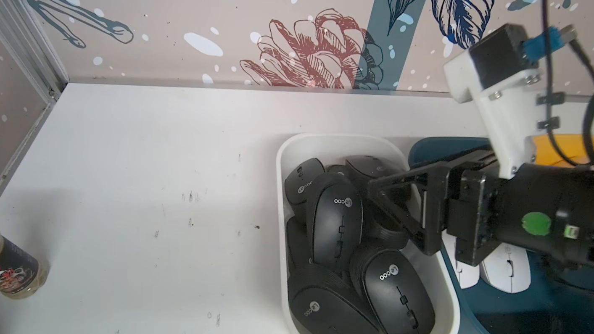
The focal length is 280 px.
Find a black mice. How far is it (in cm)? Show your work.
Pixel: (385, 277)
Opposite edges: (370, 307), (418, 276)
Size in pixels = √((418 - 370)² + (307 - 276)²) = 57 px
Real size ≈ 5.4 cm
Depth = focal length · real size / size in pixels = 280 · 5.4 / 57 = 26.5 cm
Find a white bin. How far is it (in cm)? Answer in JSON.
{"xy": [326, 146], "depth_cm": 37.9}
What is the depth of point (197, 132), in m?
0.443
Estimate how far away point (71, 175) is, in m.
0.382
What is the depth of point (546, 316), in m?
0.319
